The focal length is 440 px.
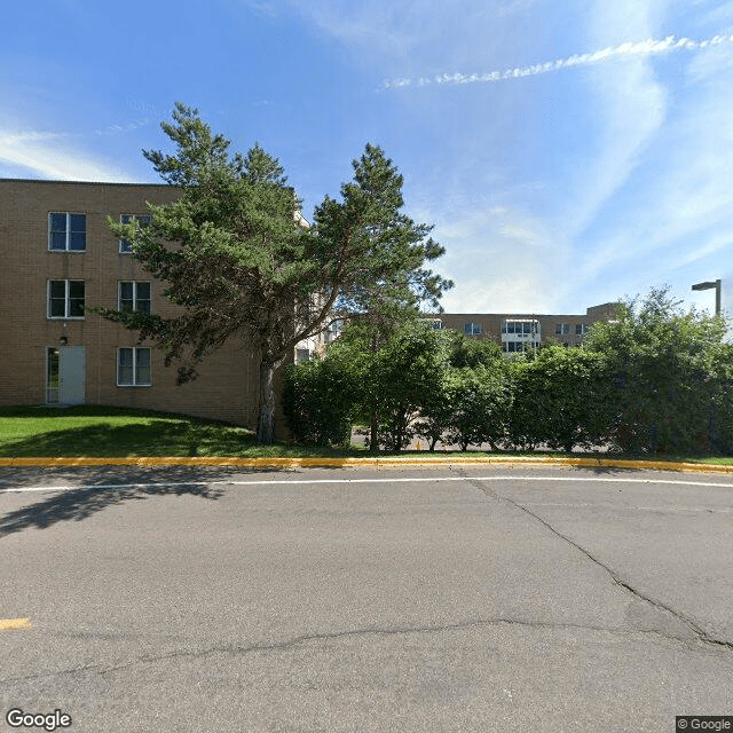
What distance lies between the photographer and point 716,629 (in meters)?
3.40

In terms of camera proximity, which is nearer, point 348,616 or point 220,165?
point 348,616

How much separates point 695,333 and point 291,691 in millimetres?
12736

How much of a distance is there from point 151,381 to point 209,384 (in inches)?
102

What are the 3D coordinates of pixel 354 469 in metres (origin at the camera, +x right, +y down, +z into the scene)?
(-0.26, 2.25, 9.73)

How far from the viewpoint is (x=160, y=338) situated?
39.6 ft

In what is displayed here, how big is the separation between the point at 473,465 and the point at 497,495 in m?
2.67

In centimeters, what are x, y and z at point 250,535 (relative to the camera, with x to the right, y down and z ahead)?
(-140, 204, 534)

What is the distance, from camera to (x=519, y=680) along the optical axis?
2.78 m

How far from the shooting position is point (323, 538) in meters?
5.24

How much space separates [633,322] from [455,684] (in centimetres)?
1180

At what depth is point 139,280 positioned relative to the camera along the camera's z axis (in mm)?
19609

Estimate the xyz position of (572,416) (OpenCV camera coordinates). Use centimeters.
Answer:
(552, 134, 1188)

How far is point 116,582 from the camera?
13.1 feet

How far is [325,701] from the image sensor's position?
8.45 feet

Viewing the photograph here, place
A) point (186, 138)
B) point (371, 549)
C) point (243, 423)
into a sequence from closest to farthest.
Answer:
point (371, 549), point (186, 138), point (243, 423)

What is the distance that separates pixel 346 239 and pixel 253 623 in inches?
360

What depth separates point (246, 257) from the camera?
9.45 m

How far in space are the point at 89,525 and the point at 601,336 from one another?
12.6 m

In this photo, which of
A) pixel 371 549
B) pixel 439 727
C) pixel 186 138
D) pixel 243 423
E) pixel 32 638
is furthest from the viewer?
pixel 243 423

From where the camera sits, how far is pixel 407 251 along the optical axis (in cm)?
1151

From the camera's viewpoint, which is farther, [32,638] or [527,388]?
[527,388]
